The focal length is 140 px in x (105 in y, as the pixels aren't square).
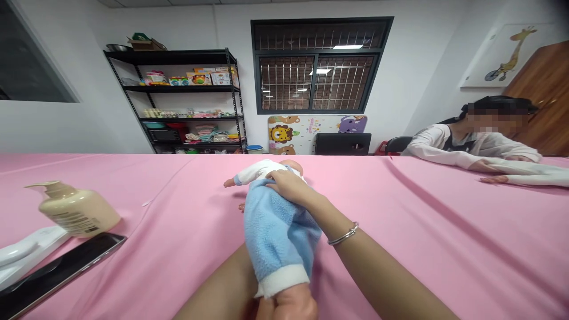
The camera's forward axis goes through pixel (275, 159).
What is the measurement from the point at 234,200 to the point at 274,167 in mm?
196

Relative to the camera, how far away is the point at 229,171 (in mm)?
636

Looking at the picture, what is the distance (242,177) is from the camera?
1.327 feet

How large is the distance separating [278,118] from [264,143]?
57.0 centimetres

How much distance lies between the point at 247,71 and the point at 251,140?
48.93 inches

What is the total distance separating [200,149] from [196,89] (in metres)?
1.185

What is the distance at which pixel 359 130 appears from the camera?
2.479 meters

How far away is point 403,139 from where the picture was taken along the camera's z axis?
53.66 inches

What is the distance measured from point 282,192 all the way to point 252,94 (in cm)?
223.1

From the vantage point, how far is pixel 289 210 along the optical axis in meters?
0.258

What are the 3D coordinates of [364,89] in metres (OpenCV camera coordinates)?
(1.370, -1.416, 2.173)

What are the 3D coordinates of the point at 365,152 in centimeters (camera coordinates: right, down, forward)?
(163.6, -16.4, 258.0)

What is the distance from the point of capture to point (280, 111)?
2.204 meters

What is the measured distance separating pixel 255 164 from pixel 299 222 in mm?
223

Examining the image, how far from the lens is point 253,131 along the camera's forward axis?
234.0 cm

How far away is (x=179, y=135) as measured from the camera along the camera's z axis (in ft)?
7.538

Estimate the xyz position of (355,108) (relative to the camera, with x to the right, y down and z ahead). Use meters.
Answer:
(1.355, -1.135, 2.391)

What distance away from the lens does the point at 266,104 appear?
3014 mm
